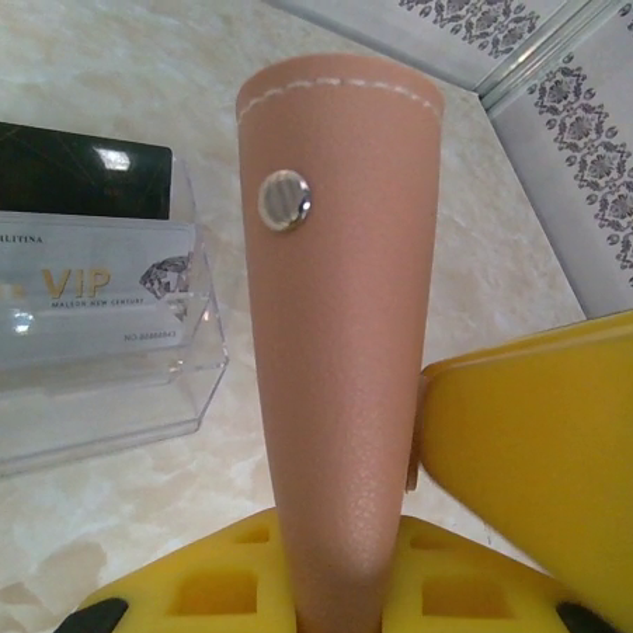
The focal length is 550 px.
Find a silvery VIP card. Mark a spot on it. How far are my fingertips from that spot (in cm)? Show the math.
Where the fingertips would meet: pixel (340, 543), depth ≈ 9.4 cm
Silvery VIP card: pixel (79, 288), depth ≈ 22.5 cm
Forward = object depth - fingertip depth = 22.5 - 9.4 = 13.1 cm
Right of the fingertips ≈ -10.6 cm
Down from the fingertips ≈ -5.6 cm
Total distance = √(forward² + right² + down²) = √(13.1² + (-10.6)² + (-5.6)²) = 17.8 cm
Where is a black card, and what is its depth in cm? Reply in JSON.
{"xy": [51, 169], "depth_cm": 21.9}
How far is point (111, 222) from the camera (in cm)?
22.5
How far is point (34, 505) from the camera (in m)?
0.219
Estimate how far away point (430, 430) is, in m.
0.080
